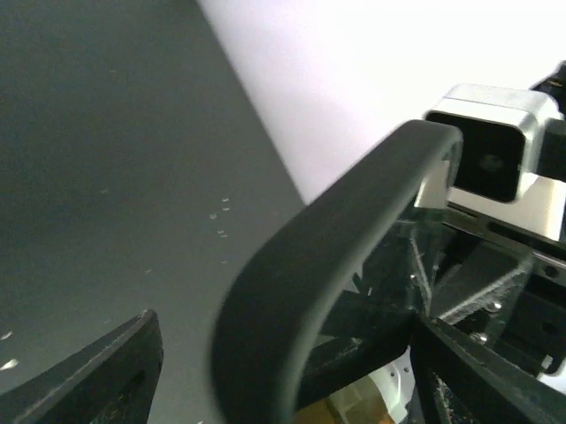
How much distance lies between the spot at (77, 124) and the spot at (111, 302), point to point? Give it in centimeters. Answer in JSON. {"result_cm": 16.6}
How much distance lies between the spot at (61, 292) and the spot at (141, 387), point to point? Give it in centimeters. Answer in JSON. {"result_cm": 20.9}
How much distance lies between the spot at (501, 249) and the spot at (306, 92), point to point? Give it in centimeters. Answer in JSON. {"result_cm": 58.3}
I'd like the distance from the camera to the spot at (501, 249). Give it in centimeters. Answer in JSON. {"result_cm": 15.3}
